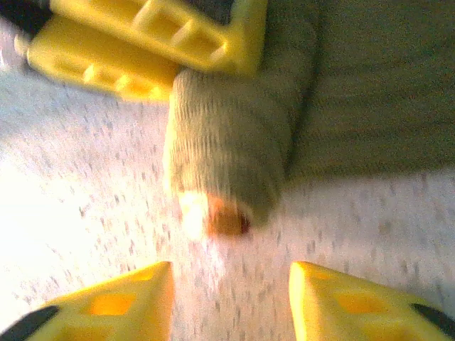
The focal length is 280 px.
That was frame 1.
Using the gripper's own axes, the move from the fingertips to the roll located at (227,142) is 0 centimetres left, 4 centimetres up and 1 centimetre forward.
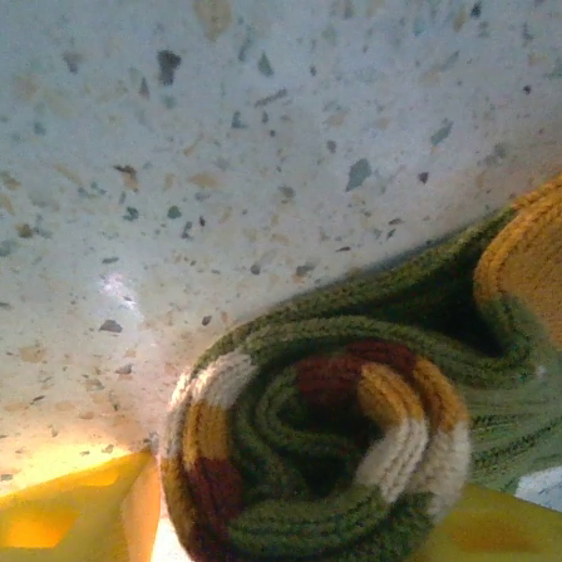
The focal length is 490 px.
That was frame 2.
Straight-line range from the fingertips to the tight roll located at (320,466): 2 centimetres.
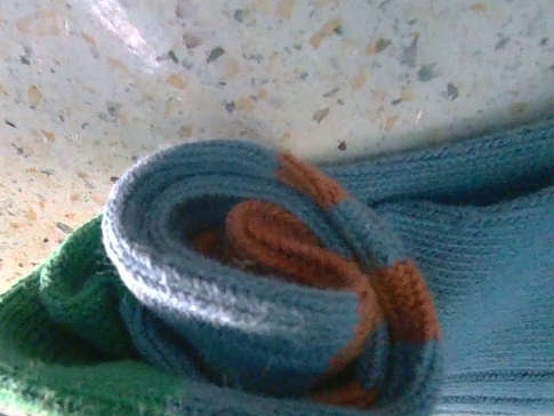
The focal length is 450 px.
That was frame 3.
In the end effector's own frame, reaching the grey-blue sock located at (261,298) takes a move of 0 centimetres right, 4 centimetres up and 2 centimetres back.
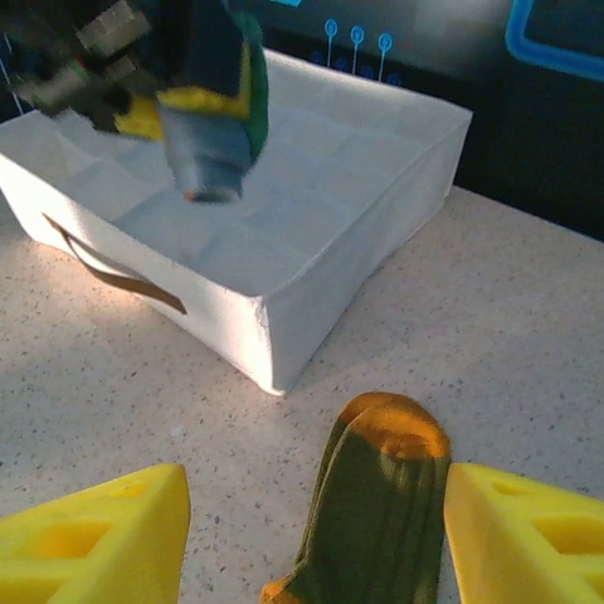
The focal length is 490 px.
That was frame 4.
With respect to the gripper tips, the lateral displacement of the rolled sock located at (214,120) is 5 centimetres left.
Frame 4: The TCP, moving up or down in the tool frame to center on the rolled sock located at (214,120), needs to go 5 centimetres up.
